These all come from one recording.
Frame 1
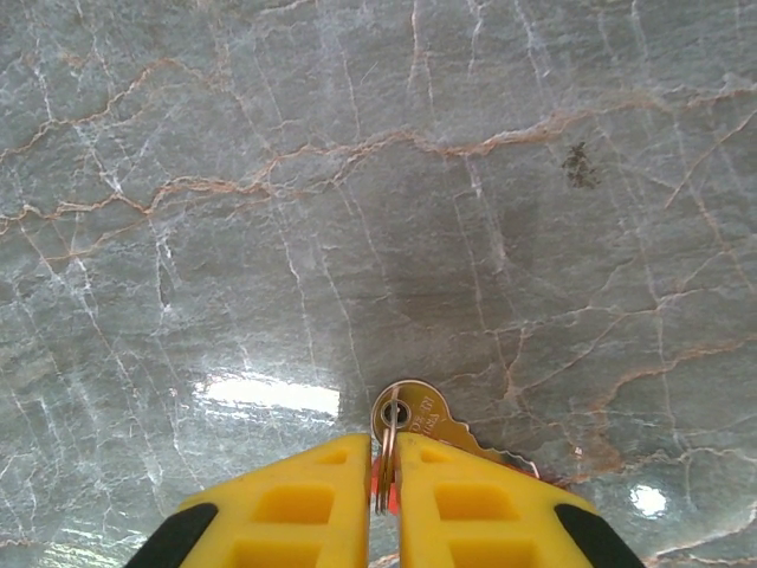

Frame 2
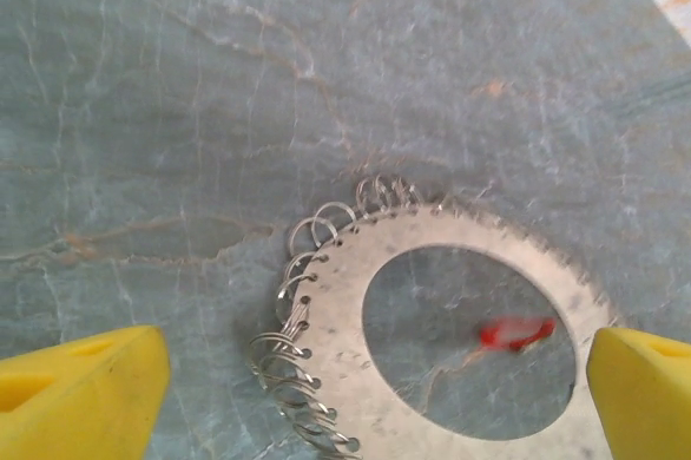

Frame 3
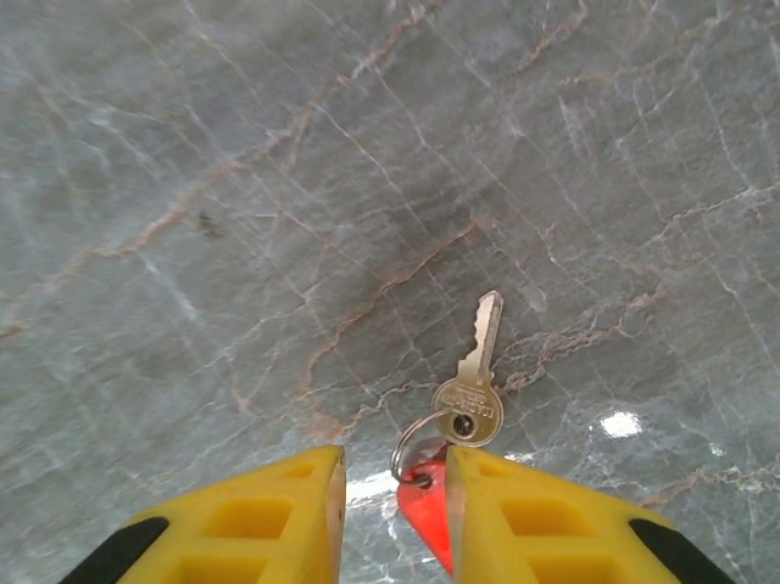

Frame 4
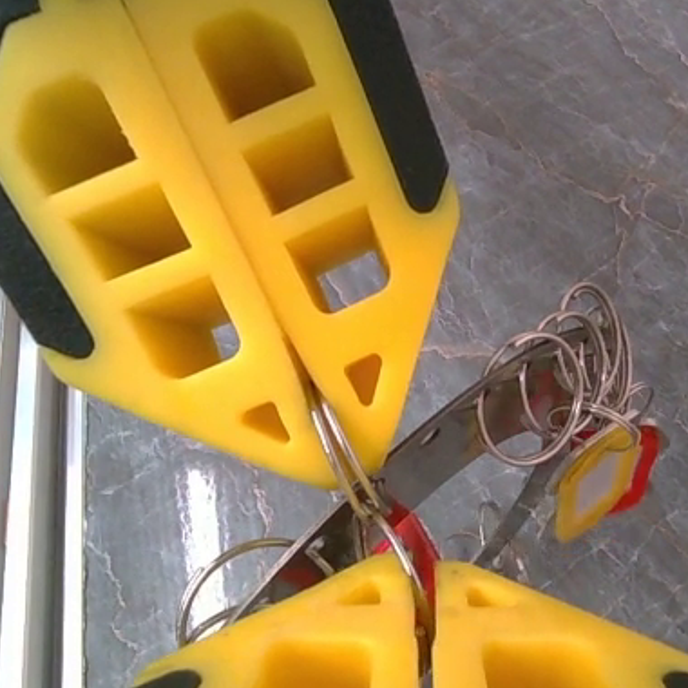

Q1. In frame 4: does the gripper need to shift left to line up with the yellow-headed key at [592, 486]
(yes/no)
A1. no

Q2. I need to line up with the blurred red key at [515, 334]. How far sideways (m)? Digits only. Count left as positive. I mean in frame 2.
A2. -0.083

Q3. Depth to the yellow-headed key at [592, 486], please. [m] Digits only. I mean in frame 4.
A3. 0.152

